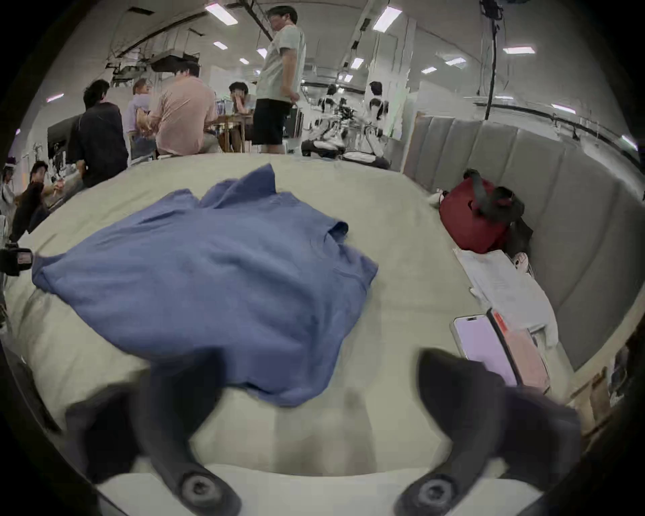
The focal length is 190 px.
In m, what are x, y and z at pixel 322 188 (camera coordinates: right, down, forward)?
(-0.001, -0.186, 0.488)

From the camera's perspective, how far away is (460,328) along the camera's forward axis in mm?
187

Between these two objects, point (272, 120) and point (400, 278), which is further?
point (272, 120)

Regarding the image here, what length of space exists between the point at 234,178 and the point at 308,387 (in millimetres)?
548

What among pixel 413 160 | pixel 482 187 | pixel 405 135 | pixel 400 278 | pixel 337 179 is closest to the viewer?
pixel 400 278

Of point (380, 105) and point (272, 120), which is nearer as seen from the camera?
point (272, 120)

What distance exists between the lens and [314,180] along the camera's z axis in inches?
21.46

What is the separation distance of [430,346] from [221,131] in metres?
2.34

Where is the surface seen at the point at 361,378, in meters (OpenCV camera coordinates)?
(0.033, 0.104, 0.143)

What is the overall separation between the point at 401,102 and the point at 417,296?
3894 mm

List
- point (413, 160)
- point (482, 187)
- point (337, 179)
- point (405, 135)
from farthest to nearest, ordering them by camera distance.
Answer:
1. point (405, 135)
2. point (413, 160)
3. point (337, 179)
4. point (482, 187)

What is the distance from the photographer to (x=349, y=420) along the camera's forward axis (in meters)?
0.11

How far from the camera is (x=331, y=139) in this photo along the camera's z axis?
126.71 inches

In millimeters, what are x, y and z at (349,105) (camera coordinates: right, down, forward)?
(371, -2093, 2072)

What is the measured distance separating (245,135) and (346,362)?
2.70 metres

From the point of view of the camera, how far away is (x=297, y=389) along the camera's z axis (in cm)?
12.2

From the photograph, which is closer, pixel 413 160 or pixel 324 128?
pixel 413 160

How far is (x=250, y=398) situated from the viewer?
4.56 inches

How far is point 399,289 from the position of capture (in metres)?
0.23

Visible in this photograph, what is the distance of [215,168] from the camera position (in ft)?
1.86

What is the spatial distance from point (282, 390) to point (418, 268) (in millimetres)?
251

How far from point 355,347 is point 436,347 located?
3.71 inches

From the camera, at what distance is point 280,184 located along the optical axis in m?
0.47
